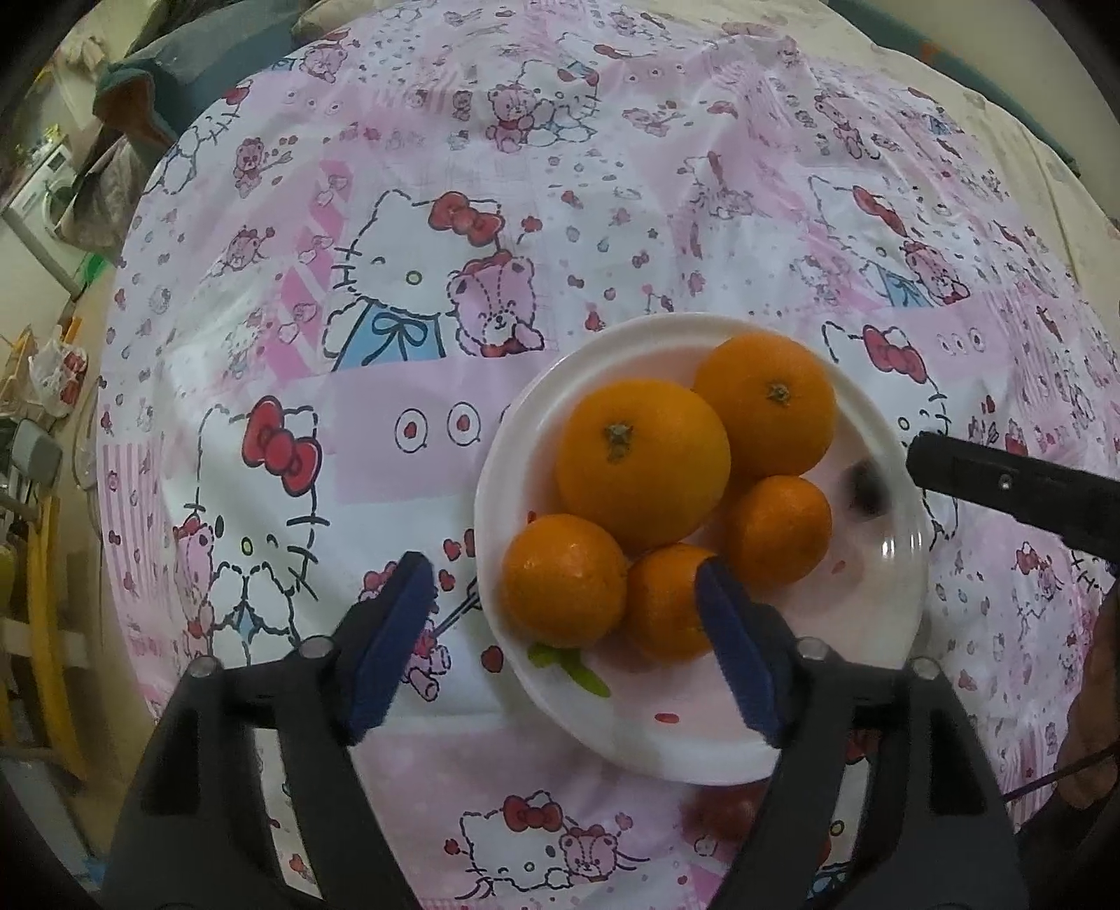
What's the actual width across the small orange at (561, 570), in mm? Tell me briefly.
Close to 37 mm.
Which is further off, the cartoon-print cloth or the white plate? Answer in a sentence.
That would be the cartoon-print cloth.
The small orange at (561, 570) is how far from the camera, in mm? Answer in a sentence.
It's about 121 mm away.
